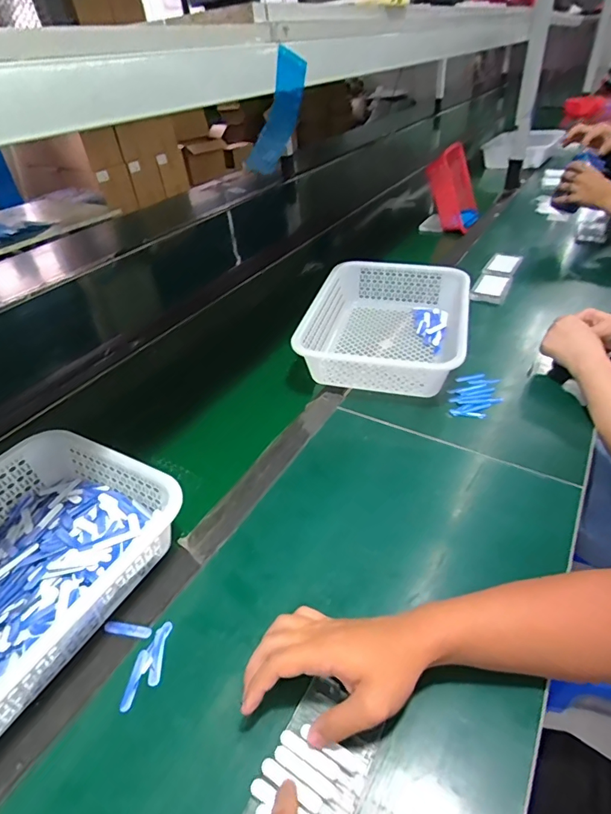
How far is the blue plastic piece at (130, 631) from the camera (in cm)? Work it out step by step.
Opposite edges: (104, 626), (151, 634)
True size ≈ 4.8 cm
Size in pixels = sqrt((151 - 104)^2 + (634 - 626)^2) = 48 px
Focal length ≈ 450 px
Distance = focal length * true size / size in pixels = 450 * 4.8 / 48 = 45.0 cm
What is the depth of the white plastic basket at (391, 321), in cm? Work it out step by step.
Opposite edges: (290, 337), (467, 337)
True size ≈ 32.1 cm
Size in pixels = 467 - 290 = 177 px
Distance = focal length * true size / size in pixels = 450 * 32.1 / 177 = 81.6 cm
